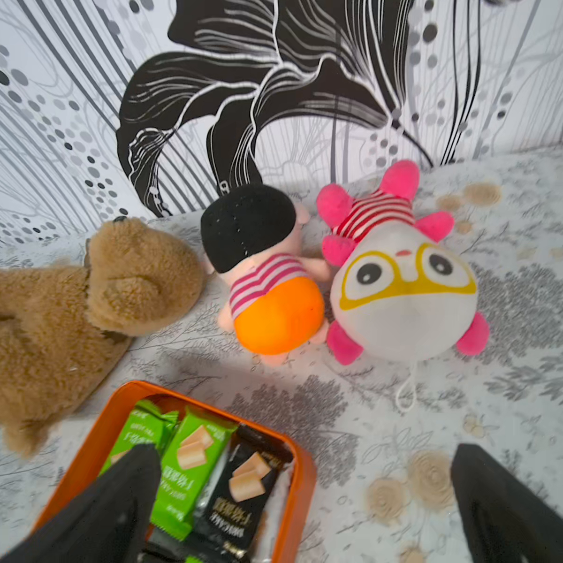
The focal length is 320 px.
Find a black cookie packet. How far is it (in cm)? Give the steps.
Pixel: (227, 522)
Opposite edges: (218, 482), (265, 504)
Size in pixels = √((265 - 218)² + (504 - 482)²) = 52 px
Real size ≈ 4.0 cm
Distance from the camera = focal length · real size / size in pixels = 320 · 4.0 / 52 = 24.6 cm
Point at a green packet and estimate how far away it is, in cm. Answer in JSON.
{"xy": [202, 437], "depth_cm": 26.6}
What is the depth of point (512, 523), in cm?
7.0
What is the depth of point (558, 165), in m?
0.38
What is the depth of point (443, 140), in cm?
40.9
